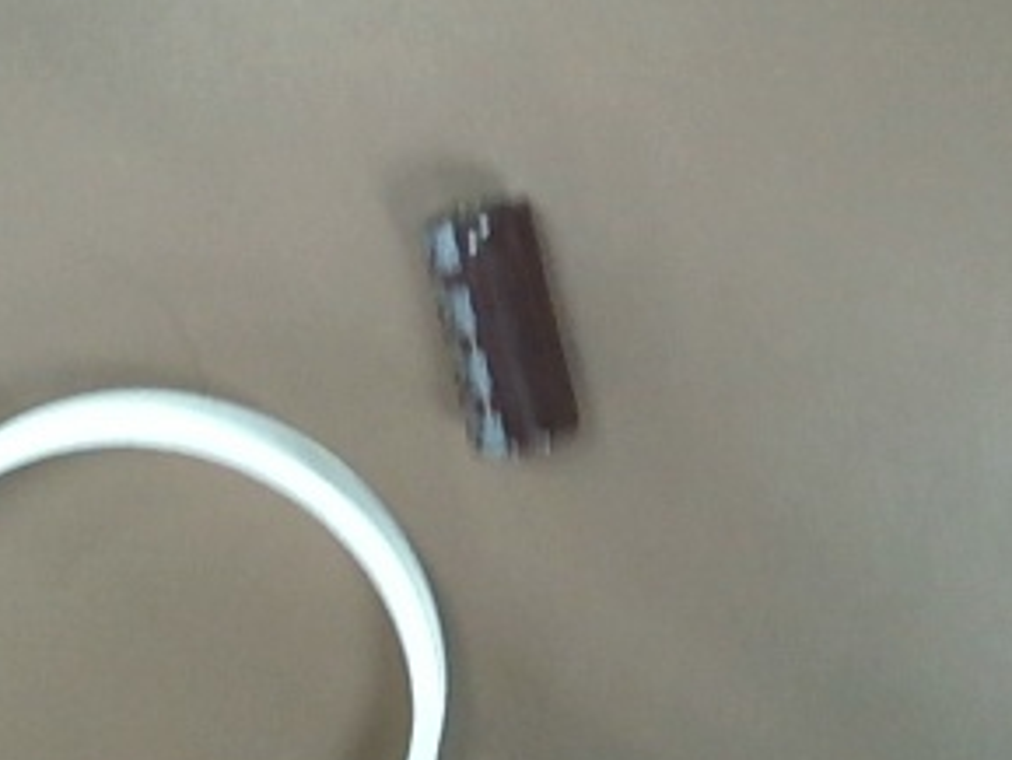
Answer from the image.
**Sanity check: how long is the dark electrolytic capacitor @ [488, 267] really? No need to be exact. Reply in plain English.**
I make the dark electrolytic capacitor @ [488, 267] about 64 millimeters.

**What's the minimum gripper opening that fits around the dark electrolytic capacitor @ [488, 267]? No need to be exact. Reply in plain English.**
27 millimeters wide.

**How far is the dark electrolytic capacitor @ [488, 267] from me, looking through this camera? No need to be exact. Reply in plain English.**
That's 333 millimeters.

